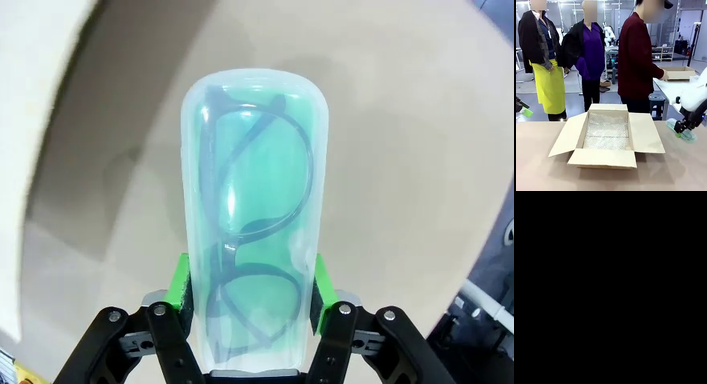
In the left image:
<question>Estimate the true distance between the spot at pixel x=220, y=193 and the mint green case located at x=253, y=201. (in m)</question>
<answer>0.013m</answer>
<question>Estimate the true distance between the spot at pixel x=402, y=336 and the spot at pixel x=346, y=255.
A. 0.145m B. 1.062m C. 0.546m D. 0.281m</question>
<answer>A</answer>
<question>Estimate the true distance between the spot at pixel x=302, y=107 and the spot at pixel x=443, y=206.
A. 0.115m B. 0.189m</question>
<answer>B</answer>
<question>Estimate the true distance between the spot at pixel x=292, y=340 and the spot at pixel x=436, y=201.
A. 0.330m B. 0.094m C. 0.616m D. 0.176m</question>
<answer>D</answer>
